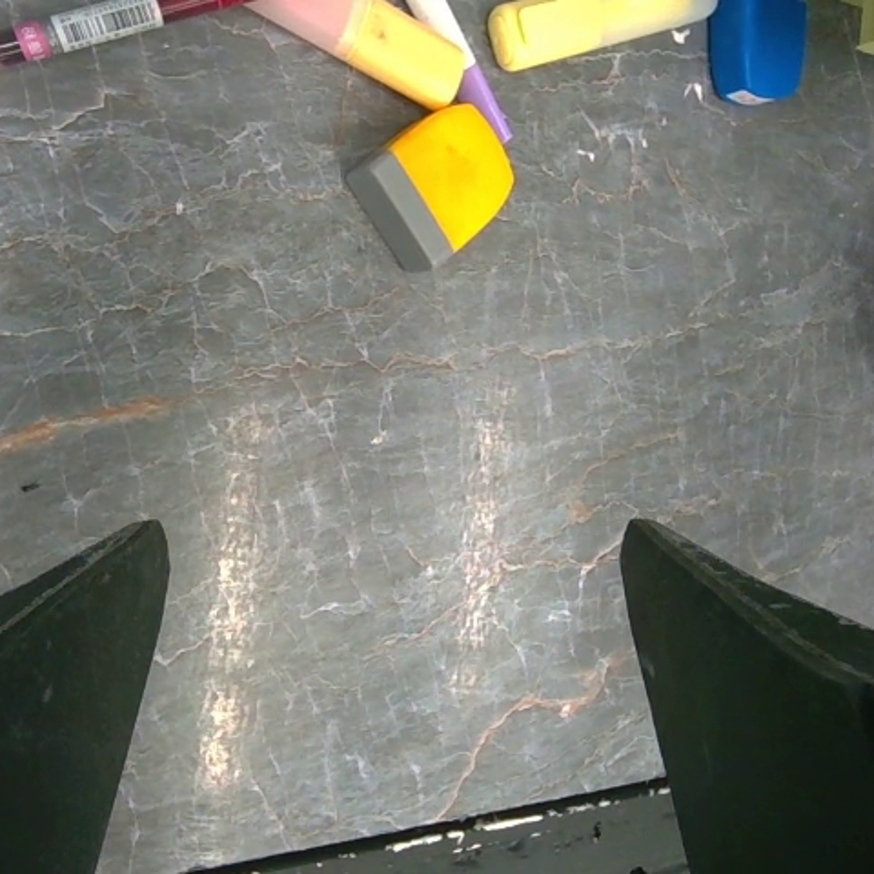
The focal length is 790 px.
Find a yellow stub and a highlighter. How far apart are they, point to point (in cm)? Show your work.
Yellow stub: at (447, 150), depth ≈ 27.3 cm
Highlighter: at (421, 68), depth ≈ 26.9 cm
Difference across the image ≈ 2.8 cm
Depth difference = 27.3 − 26.9 = 0.4 cm
Total distance = √(difference across the image² + depth difference²) = √(2.8² + 0.4²) = 2.8 cm
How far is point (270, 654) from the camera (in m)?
0.29
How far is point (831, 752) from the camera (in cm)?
7.8
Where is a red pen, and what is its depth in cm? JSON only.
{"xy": [19, 44], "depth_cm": 21.5}
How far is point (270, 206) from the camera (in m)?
0.27
